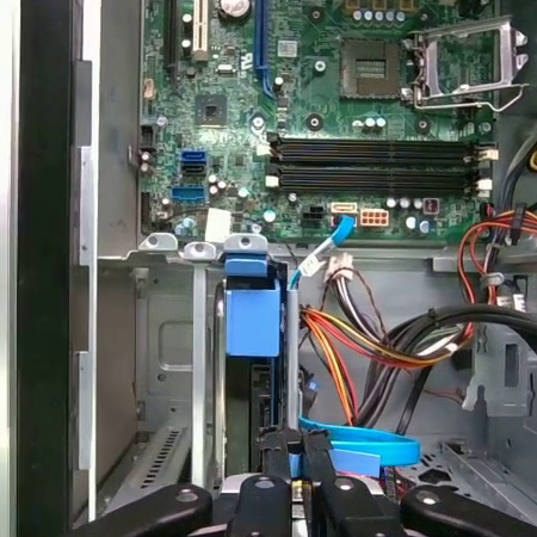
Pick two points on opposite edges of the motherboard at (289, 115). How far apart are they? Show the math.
Physical size ≈ 24.3 cm
Opposite edges: (141, 115), (494, 115)
Size in pixels = 494 − 141 = 353 px
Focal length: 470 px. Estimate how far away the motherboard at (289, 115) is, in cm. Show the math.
Depth = focal length × physical size ÷ size in pixels = 470 × 24.3 ÷ 353 = 32.4 cm
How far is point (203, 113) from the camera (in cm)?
32.3
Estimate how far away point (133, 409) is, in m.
0.318
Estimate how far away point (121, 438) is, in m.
0.281
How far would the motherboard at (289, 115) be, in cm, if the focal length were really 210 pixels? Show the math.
Depth = focal length × physical size ÷ size in pixels = 210 × 24.3 ÷ 353 = 14.5 cm
